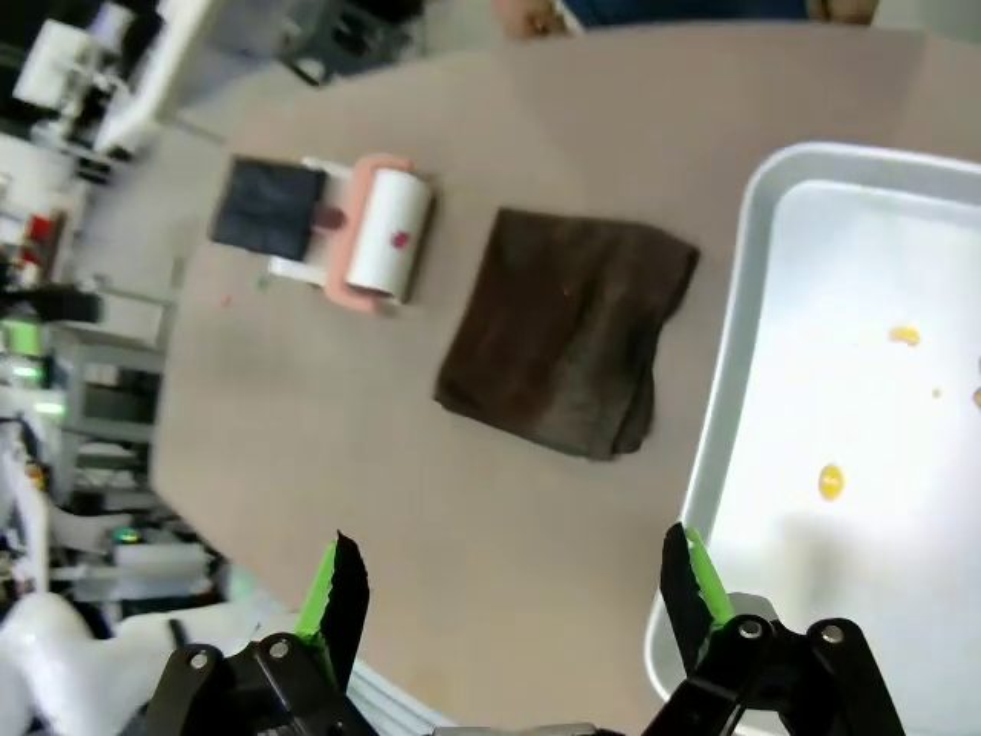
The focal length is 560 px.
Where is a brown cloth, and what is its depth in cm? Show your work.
Location: (554, 348)
Endpoints: (531, 439), (604, 221)
Size in pixels = sqrt((604 - 531)^2 + (439 - 221)^2) = 230 px
Actual size: about 16.0 cm
Distance = focal length * actual size / size in pixels = 560 * 16.0 / 230 = 39.0 cm
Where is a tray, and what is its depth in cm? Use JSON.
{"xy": [849, 368], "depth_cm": 28.2}
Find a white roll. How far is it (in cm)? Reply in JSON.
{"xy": [396, 207], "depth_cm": 44.7}
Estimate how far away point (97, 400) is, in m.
1.751
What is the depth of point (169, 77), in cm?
112.4
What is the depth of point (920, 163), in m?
0.247
